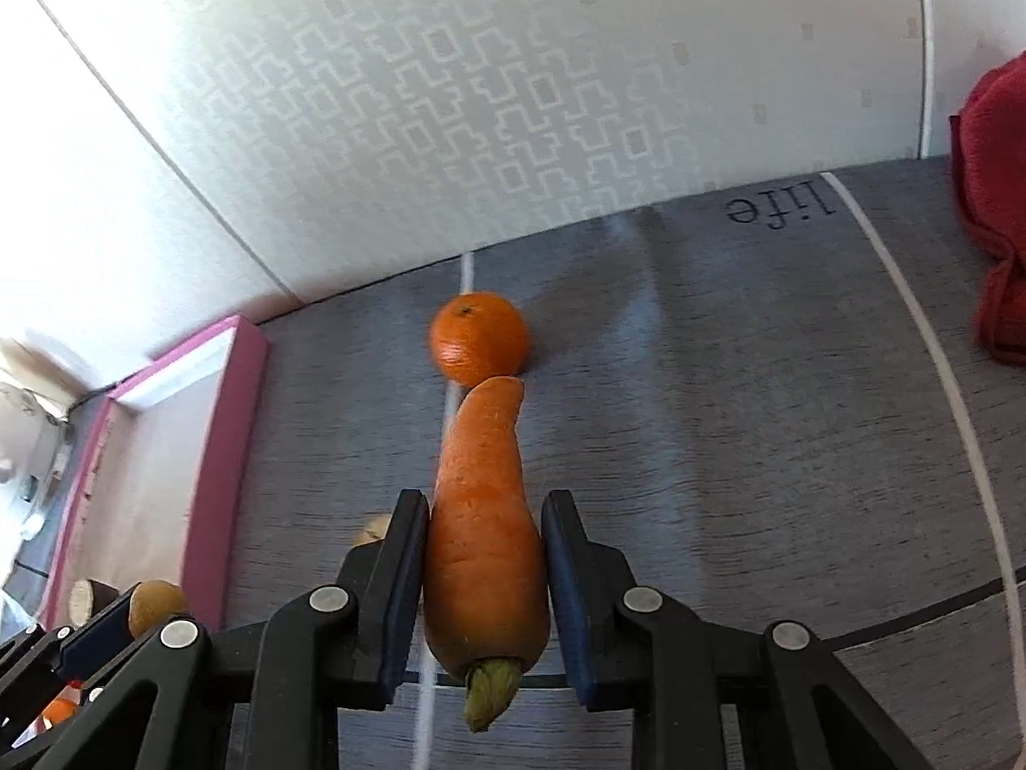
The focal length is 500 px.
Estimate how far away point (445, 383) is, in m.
0.22
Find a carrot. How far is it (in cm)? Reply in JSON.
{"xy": [483, 583], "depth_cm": 9.5}
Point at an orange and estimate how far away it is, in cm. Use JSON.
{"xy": [478, 333], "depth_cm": 18.9}
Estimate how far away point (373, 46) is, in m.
0.18
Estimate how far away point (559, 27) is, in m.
0.17
